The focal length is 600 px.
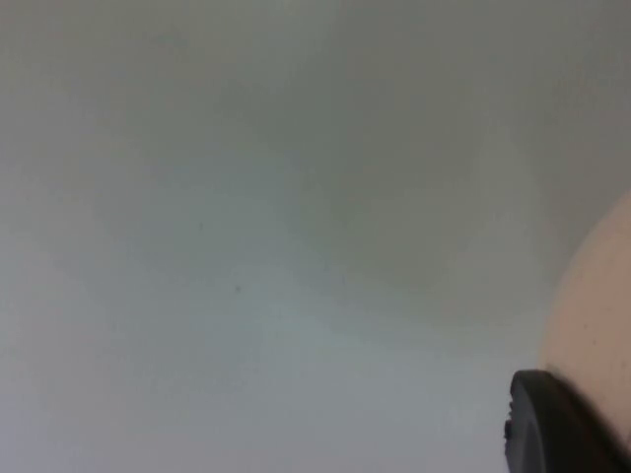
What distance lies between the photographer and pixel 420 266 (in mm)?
216

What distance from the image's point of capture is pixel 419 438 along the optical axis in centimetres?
23.3

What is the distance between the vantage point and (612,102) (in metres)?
0.211

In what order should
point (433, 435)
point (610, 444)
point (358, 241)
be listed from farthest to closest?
1. point (433, 435)
2. point (358, 241)
3. point (610, 444)

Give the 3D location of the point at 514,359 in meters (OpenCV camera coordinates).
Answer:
(0.074, 0.042, 0.231)

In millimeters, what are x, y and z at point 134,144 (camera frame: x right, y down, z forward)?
(-58, -32, 190)

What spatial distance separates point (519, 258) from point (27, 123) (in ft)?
0.557

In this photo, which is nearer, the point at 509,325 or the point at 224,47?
the point at 224,47

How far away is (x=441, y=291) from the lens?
0.719 feet

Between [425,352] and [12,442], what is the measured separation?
0.482 feet

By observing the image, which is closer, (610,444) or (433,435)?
(610,444)

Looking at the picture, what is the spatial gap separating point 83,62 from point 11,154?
3.5cm

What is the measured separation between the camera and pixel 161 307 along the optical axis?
0.669ft

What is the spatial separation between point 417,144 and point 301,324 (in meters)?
0.074

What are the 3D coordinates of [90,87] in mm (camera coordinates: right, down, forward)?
(-69, -48, 184)

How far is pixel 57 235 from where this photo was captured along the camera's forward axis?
193mm

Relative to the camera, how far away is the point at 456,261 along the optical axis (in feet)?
0.713

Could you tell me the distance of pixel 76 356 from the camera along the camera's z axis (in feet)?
0.666

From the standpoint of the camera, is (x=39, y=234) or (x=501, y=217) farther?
(x=501, y=217)

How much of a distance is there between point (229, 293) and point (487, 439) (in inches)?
4.62

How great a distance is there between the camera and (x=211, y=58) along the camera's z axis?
187mm

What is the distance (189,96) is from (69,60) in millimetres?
36

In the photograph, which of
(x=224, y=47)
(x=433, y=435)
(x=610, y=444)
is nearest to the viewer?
(x=610, y=444)
